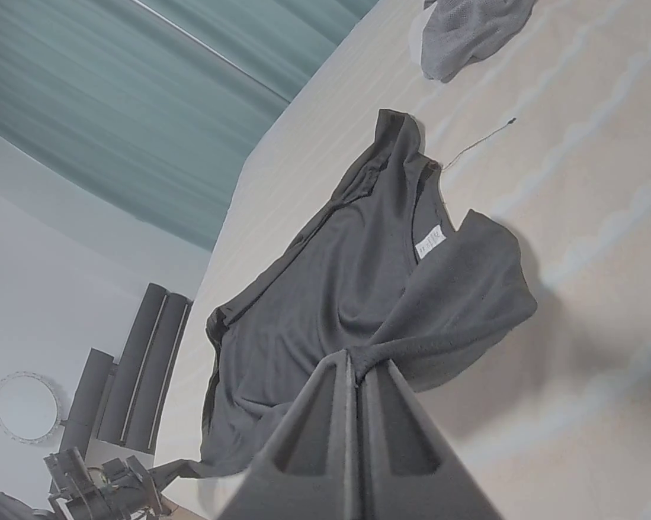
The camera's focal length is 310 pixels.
<question>At what distance from the camera does the point at (300,223) appear? A rough figure will do. Tell me briefly.</question>
<answer>Roughly 558 mm.</answer>
<question>I want to know how far the point at (558,135) is from the camera. A rough figure will do. Tell me briefly.</question>
<answer>Close to 193 mm.</answer>
<question>Depth reading at the point at (491,133)? A rough figure will do. Tell me briefly.</question>
<answer>257 mm, roughly.</answer>
<question>Which one is closer to the lens, the point at (497,433) or the point at (183,265), in this image? Tell me briefly.</question>
<answer>the point at (497,433)</answer>
